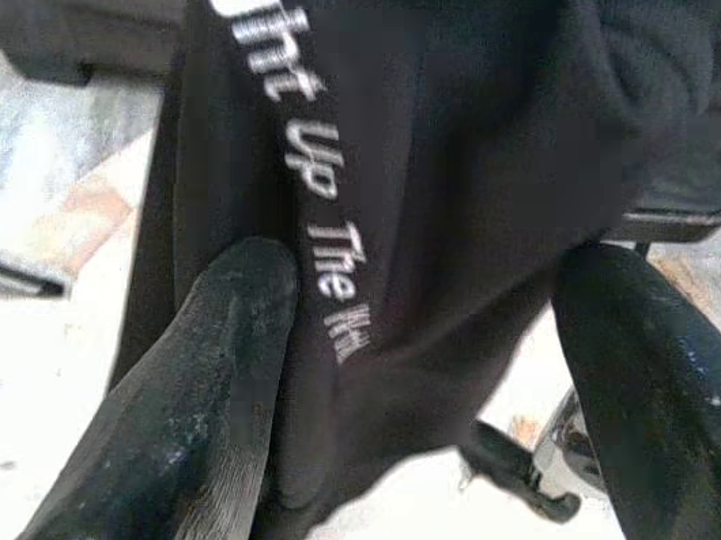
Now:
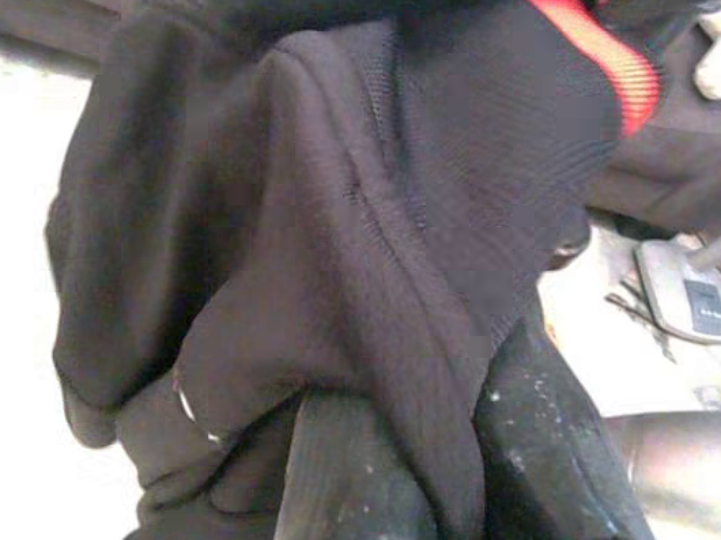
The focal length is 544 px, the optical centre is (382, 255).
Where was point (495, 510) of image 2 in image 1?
on the gripper
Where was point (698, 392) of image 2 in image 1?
out of view
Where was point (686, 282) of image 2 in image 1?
out of view
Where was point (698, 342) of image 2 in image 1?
out of view
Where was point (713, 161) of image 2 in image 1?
out of view
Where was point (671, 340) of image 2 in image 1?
out of view
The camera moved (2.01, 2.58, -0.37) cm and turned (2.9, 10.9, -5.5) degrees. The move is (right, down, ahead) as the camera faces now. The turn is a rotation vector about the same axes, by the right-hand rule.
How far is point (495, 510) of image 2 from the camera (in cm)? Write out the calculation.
In image 1: it moves with the camera, so can't triangulate
Depth by eye: about 5.6 cm
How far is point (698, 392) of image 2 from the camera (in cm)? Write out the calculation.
In image 1: out of view, so can't triangulate
Depth by eye: about 111.0 cm
